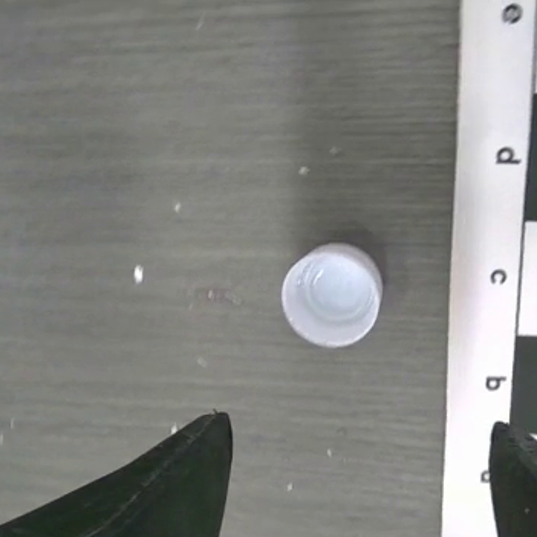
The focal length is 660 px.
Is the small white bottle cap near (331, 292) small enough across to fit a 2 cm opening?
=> nope
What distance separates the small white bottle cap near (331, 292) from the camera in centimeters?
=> 21.4 cm
